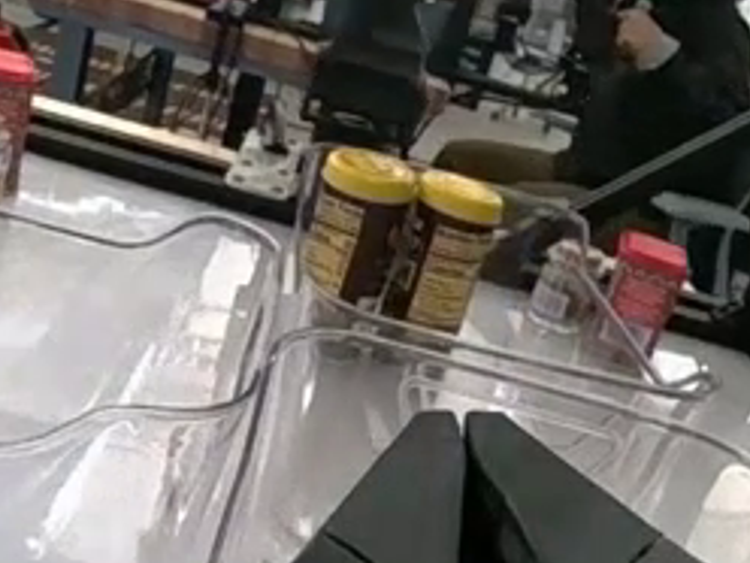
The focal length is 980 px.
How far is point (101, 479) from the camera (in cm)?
39.5
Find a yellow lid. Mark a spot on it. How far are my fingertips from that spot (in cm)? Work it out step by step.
Where the fingertips would meet: at (469, 461), depth ≈ 11.0 cm
Yellow lid: at (376, 177), depth ≈ 52.4 cm
Ahead = object depth - fingertip depth = 52.4 - 11.0 = 41.4 cm
Right of the fingertips ≈ -1.1 cm
Down from the fingertips ≈ -7.9 cm
Straight-line distance = √(ahead² + right² + down²) = √(41.4² + (-1.1)² + (-7.9)²) = 42.2 cm
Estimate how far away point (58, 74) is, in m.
1.82
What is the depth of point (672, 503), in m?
0.52
